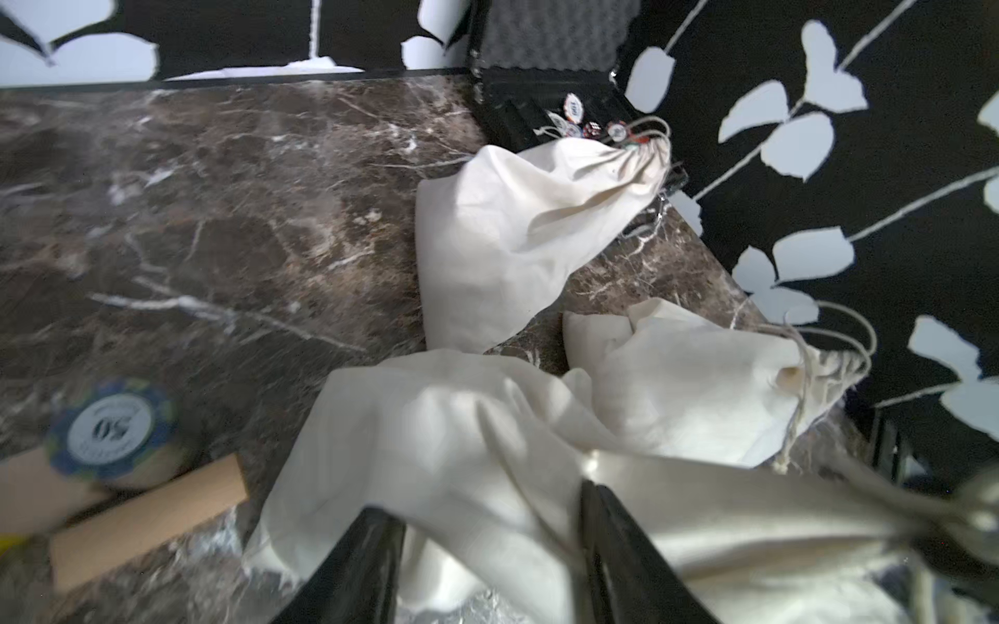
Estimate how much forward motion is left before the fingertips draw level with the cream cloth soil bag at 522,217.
The forward offset of the cream cloth soil bag at 522,217 from the gripper's fingertips along the tool axis is 219mm.

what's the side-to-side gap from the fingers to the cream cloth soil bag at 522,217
Measured sideways from the fingers, the position of the cream cloth soil bag at 522,217 is 26mm to the right.

